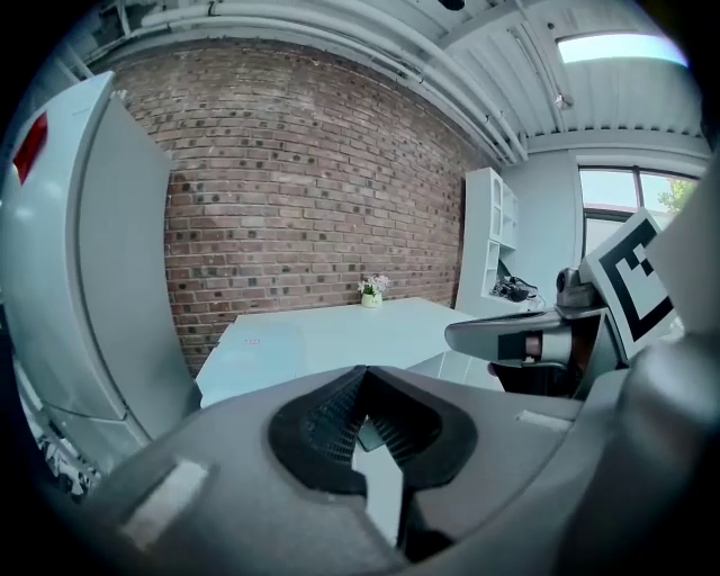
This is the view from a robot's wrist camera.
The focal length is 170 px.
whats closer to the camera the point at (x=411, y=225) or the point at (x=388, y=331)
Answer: The point at (x=388, y=331).
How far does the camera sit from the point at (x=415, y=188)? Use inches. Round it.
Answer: 44 inches.
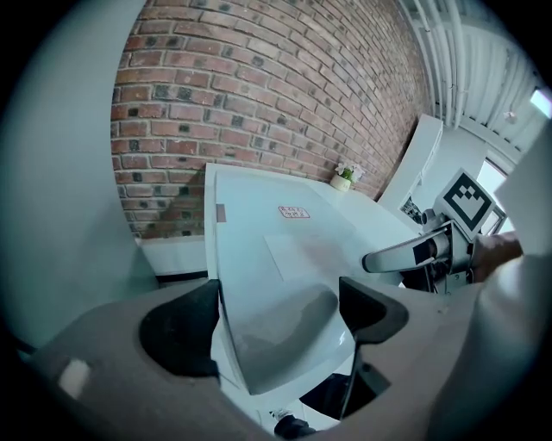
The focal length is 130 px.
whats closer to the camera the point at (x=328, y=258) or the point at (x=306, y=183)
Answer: The point at (x=328, y=258).
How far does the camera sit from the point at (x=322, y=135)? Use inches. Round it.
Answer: 22 inches.
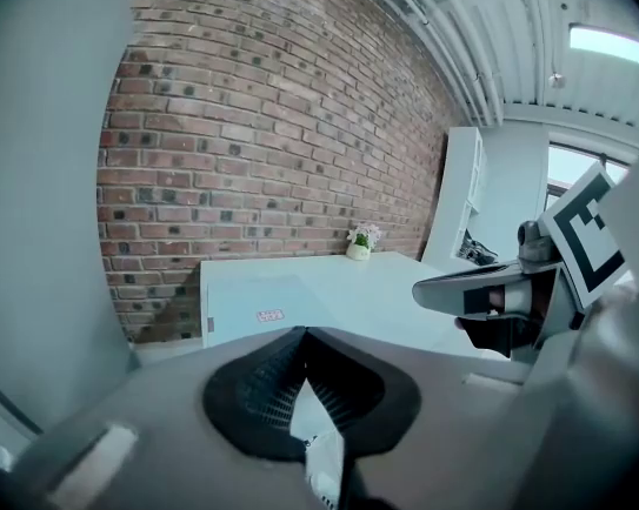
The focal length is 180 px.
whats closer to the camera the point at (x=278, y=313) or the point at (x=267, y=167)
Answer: The point at (x=278, y=313).
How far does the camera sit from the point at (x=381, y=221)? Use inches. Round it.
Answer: 43 inches.
